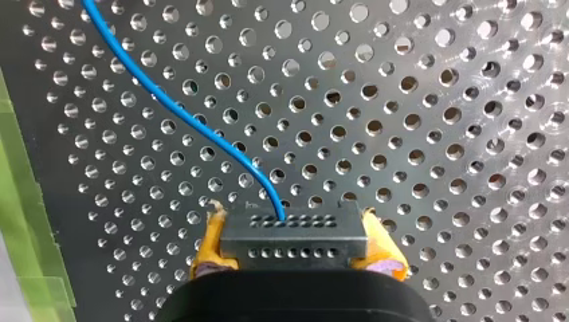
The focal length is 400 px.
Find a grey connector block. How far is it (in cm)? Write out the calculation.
Pixel: (313, 242)
Edge pixels: (221, 241), (365, 233)
Span in pixels = √((365 - 221)² + (241 - 233)²) = 144 px
True span ≈ 4.2 cm
Distance from the camera = focal length × true span / span in pixels = 400 × 4.2 / 144 = 11.7 cm
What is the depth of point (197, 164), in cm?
24.8
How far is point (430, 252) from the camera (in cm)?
24.4
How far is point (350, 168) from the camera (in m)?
0.234
